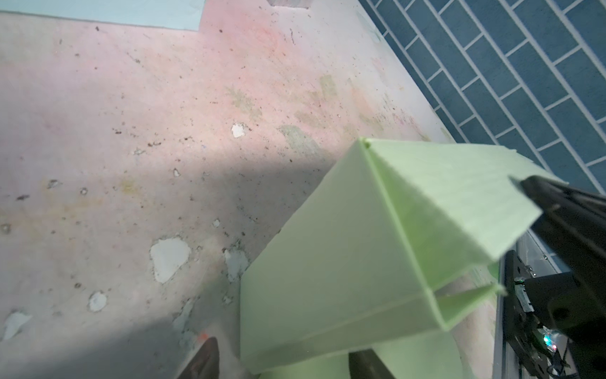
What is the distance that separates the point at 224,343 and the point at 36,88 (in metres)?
0.151

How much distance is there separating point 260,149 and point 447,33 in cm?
61.5

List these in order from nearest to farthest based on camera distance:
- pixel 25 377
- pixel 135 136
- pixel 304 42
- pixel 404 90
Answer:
pixel 25 377
pixel 135 136
pixel 304 42
pixel 404 90

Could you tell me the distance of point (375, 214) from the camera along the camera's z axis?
0.216 feet

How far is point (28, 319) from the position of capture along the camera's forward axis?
75 millimetres

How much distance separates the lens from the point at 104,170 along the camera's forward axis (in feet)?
0.372

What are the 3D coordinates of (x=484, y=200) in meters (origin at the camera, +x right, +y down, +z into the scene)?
(0.054, 0.003, 0.077)

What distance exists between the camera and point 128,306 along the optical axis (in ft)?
0.310

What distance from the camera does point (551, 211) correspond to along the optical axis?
0.092 meters

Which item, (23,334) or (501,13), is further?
(501,13)

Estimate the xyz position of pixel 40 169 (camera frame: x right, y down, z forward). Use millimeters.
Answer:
(-118, -9, 98)

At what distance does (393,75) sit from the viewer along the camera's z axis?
20.24 inches

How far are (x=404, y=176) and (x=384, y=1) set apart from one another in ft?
2.441

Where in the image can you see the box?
[338, 271]

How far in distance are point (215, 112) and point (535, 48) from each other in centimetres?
64.8

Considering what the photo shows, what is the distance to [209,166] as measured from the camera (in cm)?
15.2

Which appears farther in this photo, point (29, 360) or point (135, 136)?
point (135, 136)

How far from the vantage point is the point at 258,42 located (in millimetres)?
257
